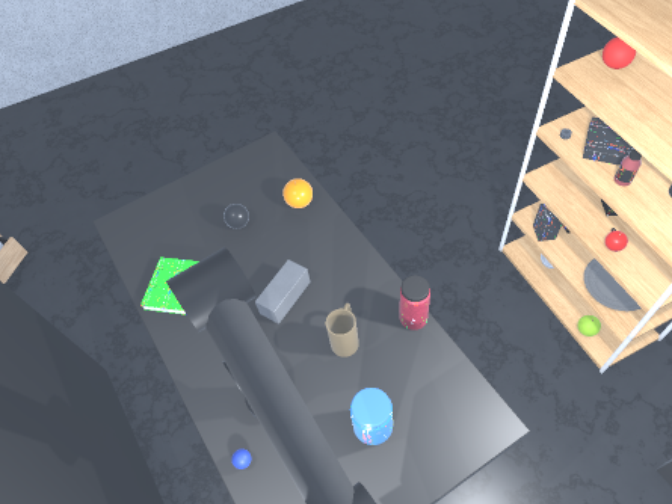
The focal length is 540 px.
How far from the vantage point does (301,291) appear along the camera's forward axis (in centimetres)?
132.9

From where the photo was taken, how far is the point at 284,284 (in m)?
1.284

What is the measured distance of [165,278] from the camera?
137.6 centimetres

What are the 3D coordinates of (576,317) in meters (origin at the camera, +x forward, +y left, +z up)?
(1.962, -0.884, -0.243)

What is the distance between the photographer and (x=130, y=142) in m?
2.741

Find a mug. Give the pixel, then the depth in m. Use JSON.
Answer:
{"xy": [343, 325], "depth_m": 1.234}

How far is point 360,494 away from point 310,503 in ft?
0.210

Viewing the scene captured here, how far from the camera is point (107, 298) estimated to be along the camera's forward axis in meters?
2.226

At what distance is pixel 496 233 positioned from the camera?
7.318 feet

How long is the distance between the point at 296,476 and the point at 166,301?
77.5cm

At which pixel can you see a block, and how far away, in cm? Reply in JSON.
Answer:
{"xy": [283, 291], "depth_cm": 127.3}

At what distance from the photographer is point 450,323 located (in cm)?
201.5

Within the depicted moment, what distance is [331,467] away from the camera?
0.675 m

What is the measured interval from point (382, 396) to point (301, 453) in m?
0.393

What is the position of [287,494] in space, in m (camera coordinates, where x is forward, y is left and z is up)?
(1.070, 0.097, -0.489)

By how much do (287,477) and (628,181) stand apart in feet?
3.899

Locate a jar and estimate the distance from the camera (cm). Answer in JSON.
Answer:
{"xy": [372, 415], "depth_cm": 101.7}
